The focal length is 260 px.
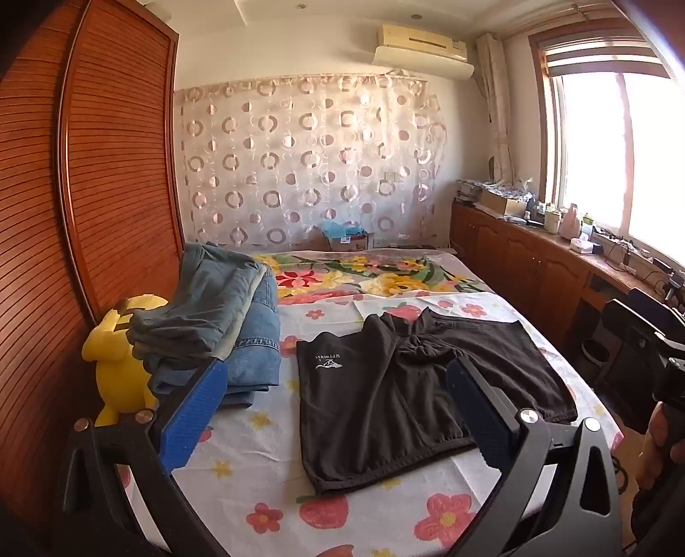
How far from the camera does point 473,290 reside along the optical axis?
1159 mm

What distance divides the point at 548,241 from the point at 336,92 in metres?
1.85

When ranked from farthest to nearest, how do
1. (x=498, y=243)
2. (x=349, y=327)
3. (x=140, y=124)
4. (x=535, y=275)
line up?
(x=498, y=243)
(x=535, y=275)
(x=140, y=124)
(x=349, y=327)

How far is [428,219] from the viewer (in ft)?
7.21

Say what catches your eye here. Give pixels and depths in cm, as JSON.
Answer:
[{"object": "bed", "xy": [266, 484], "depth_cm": 21.4}, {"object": "yellow plush toy", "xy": [117, 355], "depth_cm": 42.4}]

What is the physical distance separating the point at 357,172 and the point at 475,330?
186.3 centimetres

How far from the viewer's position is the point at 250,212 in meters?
2.04

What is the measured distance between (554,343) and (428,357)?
1.42m

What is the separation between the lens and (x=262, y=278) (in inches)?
17.11

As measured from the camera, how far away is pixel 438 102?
1742mm

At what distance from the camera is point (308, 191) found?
202.2cm

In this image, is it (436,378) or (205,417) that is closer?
(205,417)

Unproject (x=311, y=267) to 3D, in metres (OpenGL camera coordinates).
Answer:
(-0.123, 0.117, -1.364)

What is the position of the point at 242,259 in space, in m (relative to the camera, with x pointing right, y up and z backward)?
(-0.153, 0.051, -0.415)

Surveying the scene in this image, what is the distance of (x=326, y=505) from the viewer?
7.73 inches

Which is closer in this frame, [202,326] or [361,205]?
[202,326]

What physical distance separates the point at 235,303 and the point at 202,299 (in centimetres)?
5.4

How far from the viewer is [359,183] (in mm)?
2040
